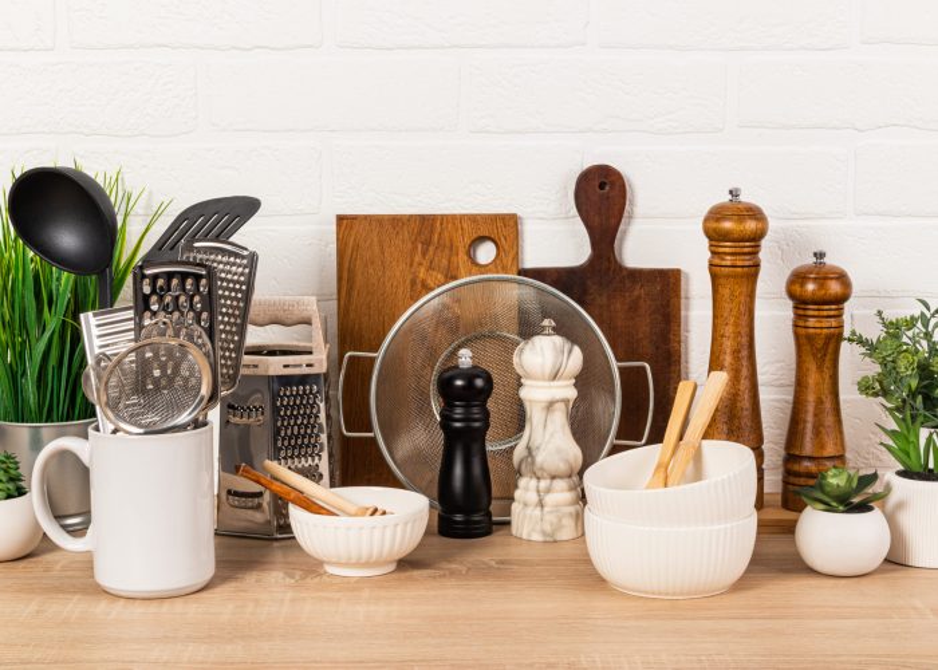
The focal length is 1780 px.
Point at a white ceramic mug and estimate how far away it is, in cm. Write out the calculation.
Pixel: (141, 509)
Edges: (78, 437), (203, 586)
Span in the image = sqrt((203 - 78)**2 + (586 - 437)**2) = 194 px
Actual span ~ 13.7 cm
Depth = focal length * actual span / span in the image = 1780 * 13.7 / 194 = 125.7 cm
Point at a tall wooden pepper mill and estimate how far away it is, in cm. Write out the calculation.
Pixel: (736, 319)
Edges: (733, 190), (757, 507)
Span in the image = sqrt((757 - 733)**2 + (507 - 190)**2) = 318 px
Actual span ~ 25.8 cm
Depth = focal length * actual span / span in the image = 1780 * 25.8 / 318 = 144.4 cm
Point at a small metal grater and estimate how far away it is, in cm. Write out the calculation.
Pixel: (274, 421)
Edges: (252, 536), (300, 298)
Span in the image = sqrt((300 - 252)**2 + (536 - 298)**2) = 243 px
Actual span ~ 18.9 cm
Depth = focal length * actual span / span in the image = 1780 * 18.9 / 243 = 138.4 cm
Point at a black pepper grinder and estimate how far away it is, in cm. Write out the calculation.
Pixel: (464, 450)
Edges: (464, 349), (464, 538)
Span in the image = 538 - 349 = 189 px
Actual span ~ 14.8 cm
Depth = focal length * actual span / span in the image = 1780 * 14.8 / 189 = 139.4 cm
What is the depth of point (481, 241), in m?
1.527
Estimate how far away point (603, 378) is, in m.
1.450
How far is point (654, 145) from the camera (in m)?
1.528
